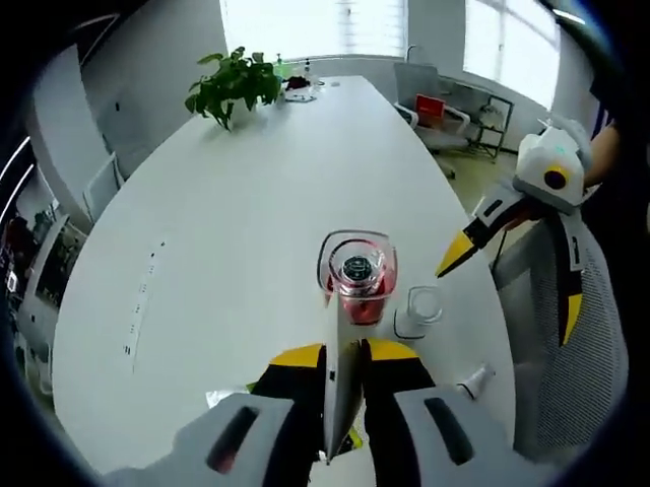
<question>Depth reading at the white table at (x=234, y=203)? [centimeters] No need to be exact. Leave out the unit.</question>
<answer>40</answer>
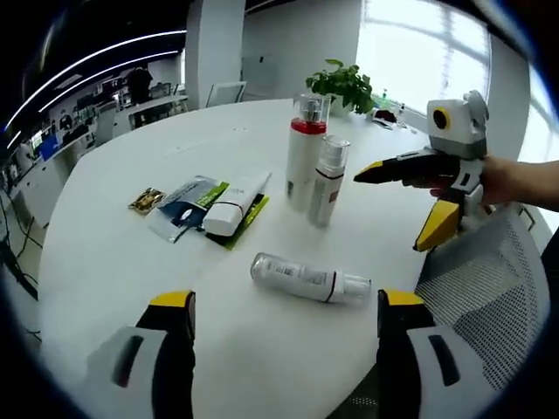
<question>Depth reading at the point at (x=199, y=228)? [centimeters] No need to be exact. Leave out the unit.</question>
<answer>24</answer>
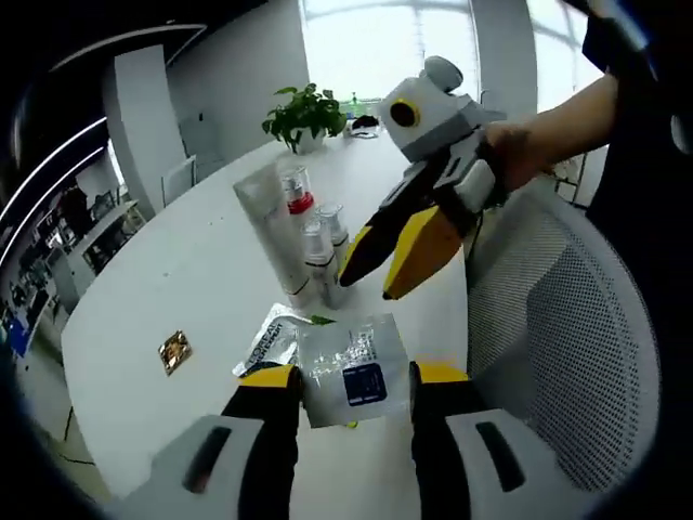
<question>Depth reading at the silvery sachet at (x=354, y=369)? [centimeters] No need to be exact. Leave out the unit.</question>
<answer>11</answer>
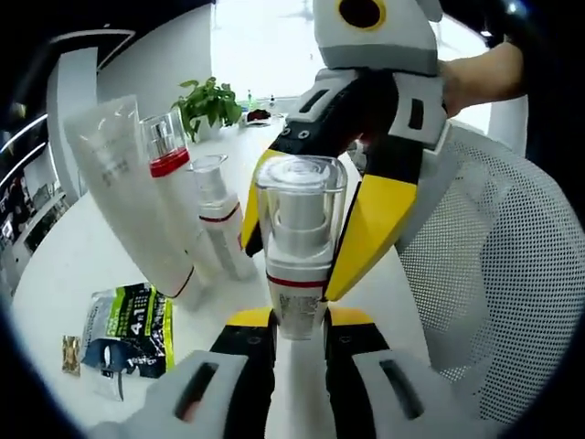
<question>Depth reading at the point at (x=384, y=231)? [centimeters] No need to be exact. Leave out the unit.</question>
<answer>6</answer>
